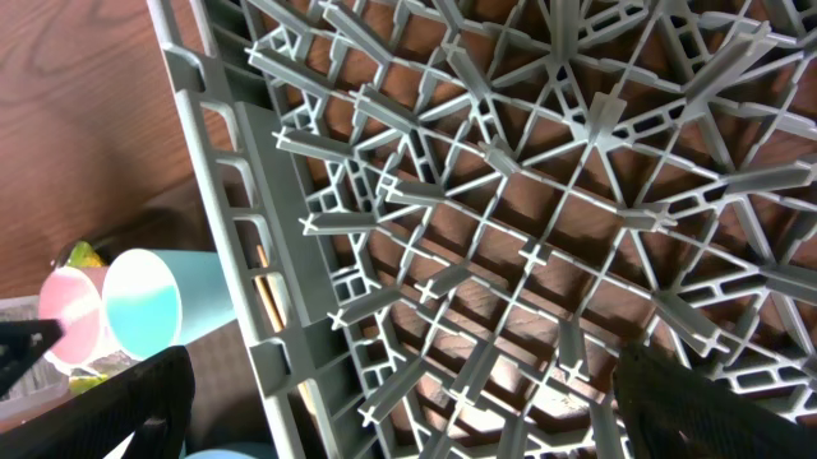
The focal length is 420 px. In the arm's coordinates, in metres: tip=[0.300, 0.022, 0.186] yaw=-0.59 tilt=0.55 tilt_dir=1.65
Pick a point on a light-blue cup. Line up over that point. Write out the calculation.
Light-blue cup: pixel (143, 279)
Spot straight below the gripper: (509, 279)
Error right in the picture ≈ -0.256 m
Error up in the picture ≈ -0.006 m
Picture right, in the arm's axes = (cos(yaw), sin(yaw)) = (cos(-0.59), sin(-0.59)) = (0.831, -0.556)
Picture up, in the arm's axes = (-sin(yaw), cos(yaw)) = (0.556, 0.831)
Move = error right × picture right + error up × picture up = -0.256 × (0.831, -0.556) + (-0.006) × (0.556, 0.831) = (-0.216, 0.137) m
New position = tip + move = (0.300, 0.022) + (-0.216, 0.137) = (0.084, 0.159) m
Distance to move = √((-0.216)² + 0.137²) = 0.256 m
Lined up before moving (within 0.02 m)? 0.256 ≥ 0.02, so no
